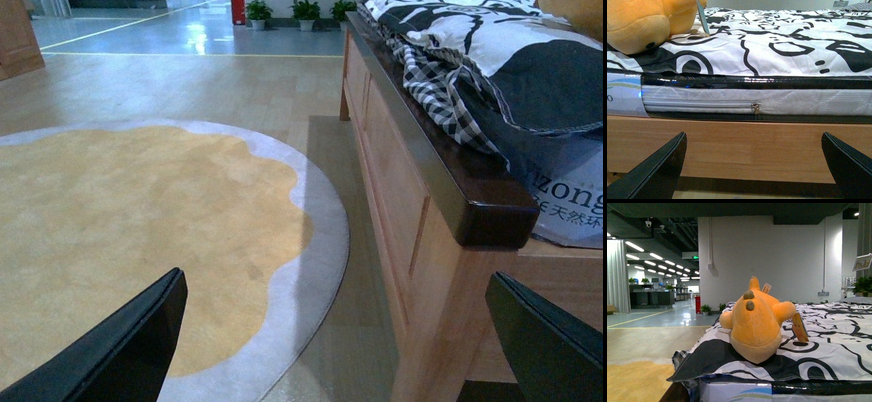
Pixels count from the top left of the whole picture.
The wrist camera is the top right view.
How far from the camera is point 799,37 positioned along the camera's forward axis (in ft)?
1.20

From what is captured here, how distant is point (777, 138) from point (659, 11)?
30.2 cm

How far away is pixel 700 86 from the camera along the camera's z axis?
0.26m

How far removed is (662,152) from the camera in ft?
0.26

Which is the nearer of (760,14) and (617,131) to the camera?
(617,131)

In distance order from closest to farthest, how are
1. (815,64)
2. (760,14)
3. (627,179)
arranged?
(627,179), (815,64), (760,14)

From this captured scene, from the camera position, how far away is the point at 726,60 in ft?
0.89

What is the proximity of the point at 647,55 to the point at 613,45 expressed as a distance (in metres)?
0.05

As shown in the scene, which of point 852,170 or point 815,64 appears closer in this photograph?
point 852,170

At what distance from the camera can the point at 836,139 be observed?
0.09m

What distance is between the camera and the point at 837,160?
0.08 metres

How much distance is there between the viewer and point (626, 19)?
0.24m

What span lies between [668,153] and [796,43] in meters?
0.31

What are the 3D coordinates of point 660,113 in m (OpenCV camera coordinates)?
(-0.140, 0.021, 0.289)

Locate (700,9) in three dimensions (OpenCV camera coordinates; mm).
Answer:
(-79, -186, 332)

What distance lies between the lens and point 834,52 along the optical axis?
275 mm

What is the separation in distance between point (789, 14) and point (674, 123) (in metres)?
1.02
